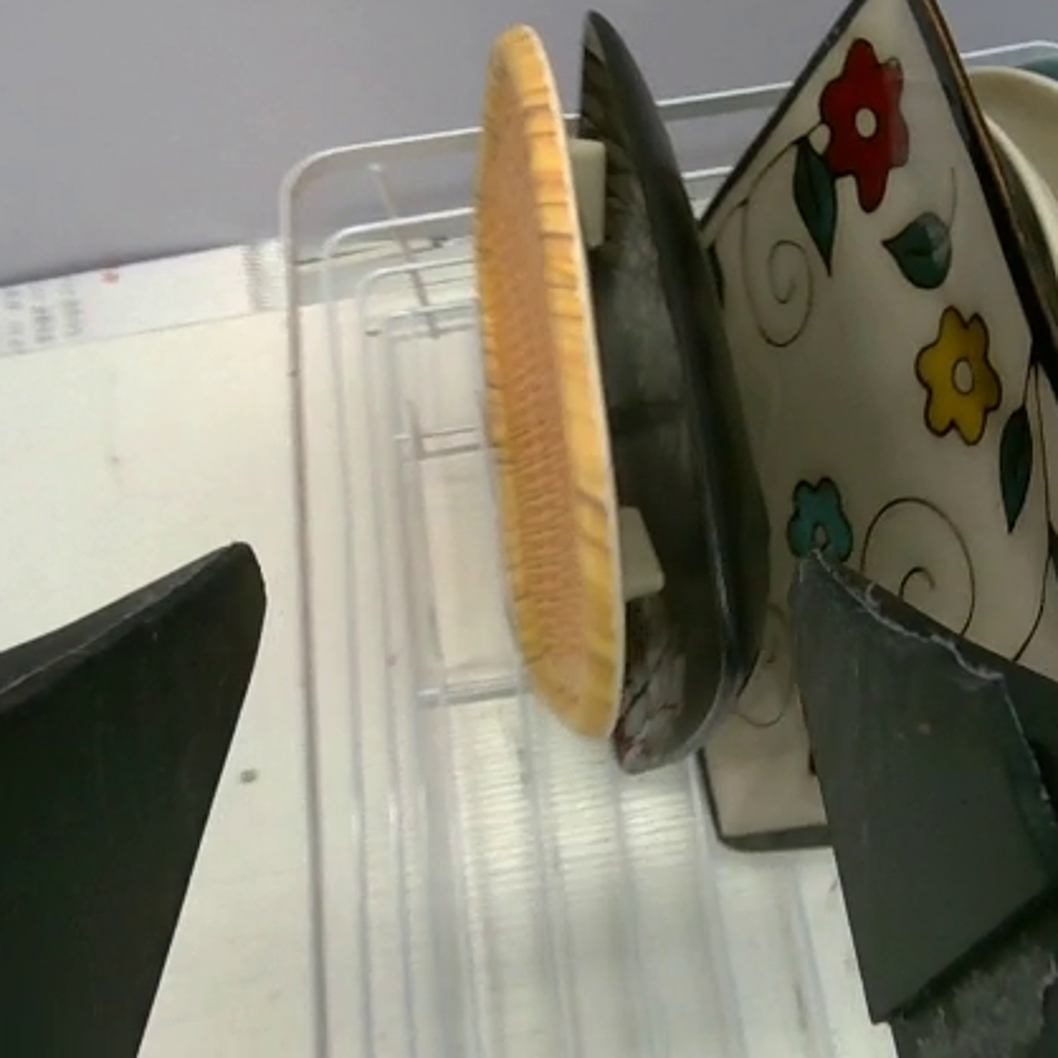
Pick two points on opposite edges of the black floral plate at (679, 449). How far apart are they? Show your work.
Real size ≈ 16.1 cm
Edges: (660, 121), (697, 748)
Apparent size = √((697 - 660)² + (748 - 121)²) = 628 px
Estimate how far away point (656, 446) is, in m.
0.239
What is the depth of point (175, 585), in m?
0.124
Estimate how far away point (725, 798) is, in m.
0.354
